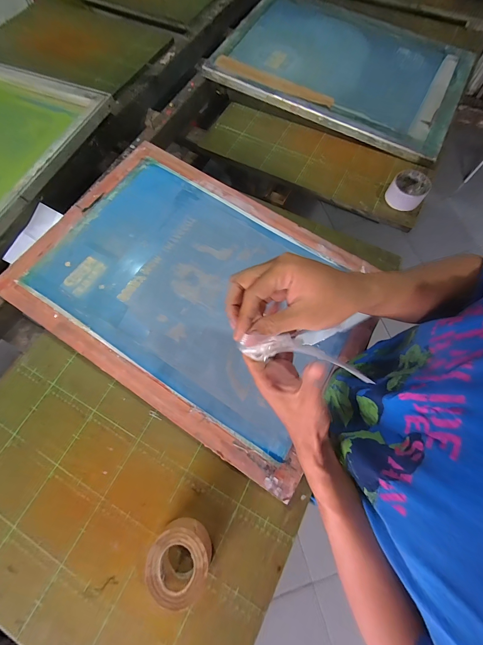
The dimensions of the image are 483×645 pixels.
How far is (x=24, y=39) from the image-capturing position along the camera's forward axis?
98.3 cm

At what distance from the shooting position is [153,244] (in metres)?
0.566

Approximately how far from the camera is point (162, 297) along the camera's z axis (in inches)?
21.05

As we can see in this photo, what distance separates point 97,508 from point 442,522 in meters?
0.489

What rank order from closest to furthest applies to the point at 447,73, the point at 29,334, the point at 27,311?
the point at 27,311 → the point at 29,334 → the point at 447,73

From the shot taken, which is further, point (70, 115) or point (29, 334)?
point (70, 115)

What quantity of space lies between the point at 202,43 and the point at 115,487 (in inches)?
48.69

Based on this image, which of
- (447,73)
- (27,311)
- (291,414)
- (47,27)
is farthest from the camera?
(47,27)

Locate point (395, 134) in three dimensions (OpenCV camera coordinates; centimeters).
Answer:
(38.9, -47.6, 67.4)

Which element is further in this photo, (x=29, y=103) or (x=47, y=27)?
(x=47, y=27)

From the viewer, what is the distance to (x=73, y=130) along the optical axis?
63.5 centimetres

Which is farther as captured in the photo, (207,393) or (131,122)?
(131,122)

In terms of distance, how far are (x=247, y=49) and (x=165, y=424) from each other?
1.018 m

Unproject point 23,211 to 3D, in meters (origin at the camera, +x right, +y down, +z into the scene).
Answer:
(-0.492, -0.251, 0.610)

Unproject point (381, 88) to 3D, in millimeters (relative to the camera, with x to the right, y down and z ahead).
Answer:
(445, -745, 846)

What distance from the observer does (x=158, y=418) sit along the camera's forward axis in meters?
0.508

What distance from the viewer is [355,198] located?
0.661 meters

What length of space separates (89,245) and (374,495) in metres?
0.621

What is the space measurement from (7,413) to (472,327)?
0.709 m

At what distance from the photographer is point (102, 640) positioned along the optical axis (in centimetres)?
40.9

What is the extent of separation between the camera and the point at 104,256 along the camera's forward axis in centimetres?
55.5

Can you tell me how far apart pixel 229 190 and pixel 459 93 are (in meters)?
0.715

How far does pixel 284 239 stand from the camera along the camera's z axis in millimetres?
582
